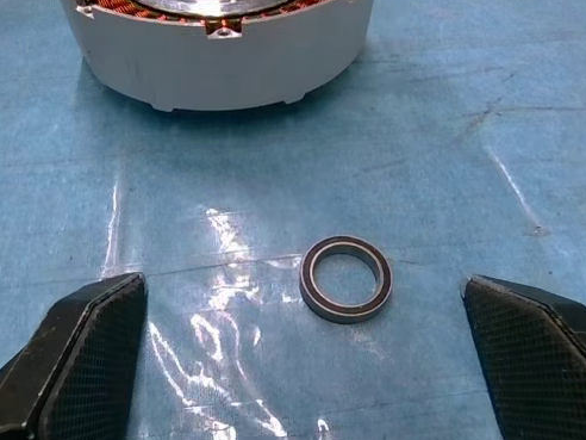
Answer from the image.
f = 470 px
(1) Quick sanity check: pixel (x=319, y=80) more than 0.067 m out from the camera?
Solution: Yes.
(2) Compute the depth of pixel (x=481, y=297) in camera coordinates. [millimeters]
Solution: 93 mm.
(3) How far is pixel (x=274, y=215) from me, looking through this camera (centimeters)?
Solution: 12.3 cm.
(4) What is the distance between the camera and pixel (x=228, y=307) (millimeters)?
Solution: 107 mm.
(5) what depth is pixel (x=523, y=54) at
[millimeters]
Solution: 167 mm.
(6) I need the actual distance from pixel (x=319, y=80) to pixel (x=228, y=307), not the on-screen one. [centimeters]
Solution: 6.9 cm.
